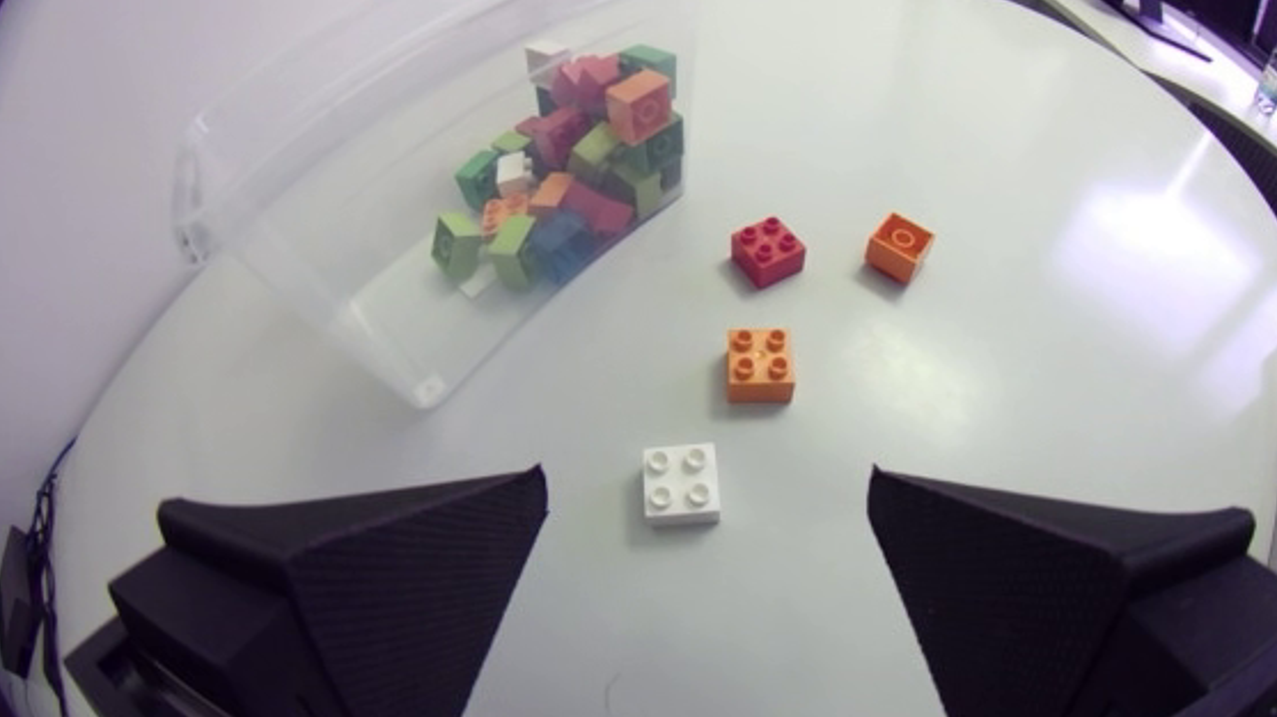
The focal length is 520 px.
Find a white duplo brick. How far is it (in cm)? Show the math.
Location: (682, 482)
Endpoints: (682, 445), (682, 523)
Size in the image = 523 − 445 = 78 px
Actual size ≈ 3.4 cm
Depth = focal length × actual size ÷ size in the image = 520 × 3.4 ÷ 78 = 22.7 cm
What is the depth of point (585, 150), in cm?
24.3
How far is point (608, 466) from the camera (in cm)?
24.1
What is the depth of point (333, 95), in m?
0.23
